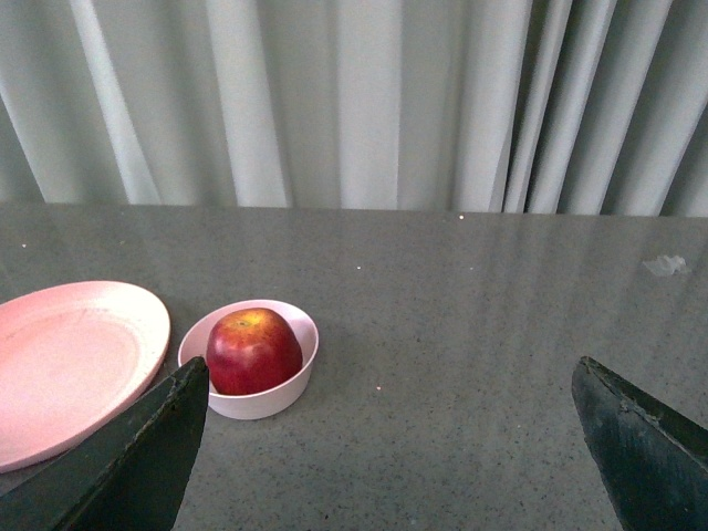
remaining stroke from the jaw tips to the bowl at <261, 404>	173 millimeters
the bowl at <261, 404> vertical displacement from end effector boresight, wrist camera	197 millimeters down
